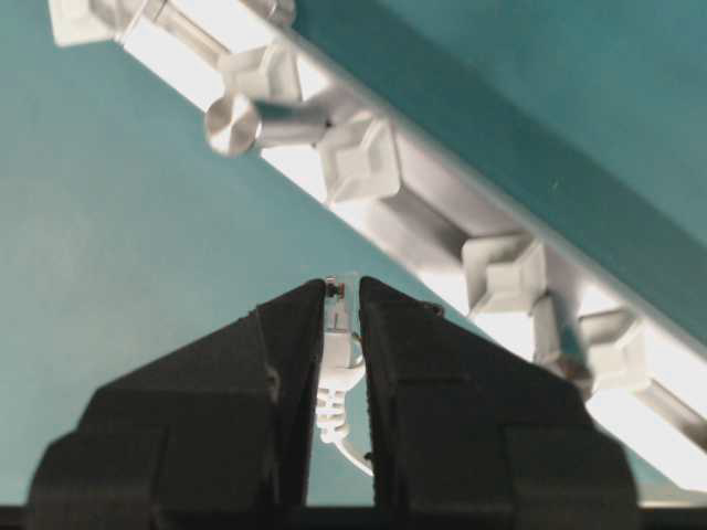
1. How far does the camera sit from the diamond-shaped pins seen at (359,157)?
176 mm
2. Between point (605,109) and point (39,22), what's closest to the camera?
point (605,109)
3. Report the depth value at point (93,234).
245 mm
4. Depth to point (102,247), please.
245 mm
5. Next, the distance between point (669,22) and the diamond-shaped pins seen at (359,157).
92 mm
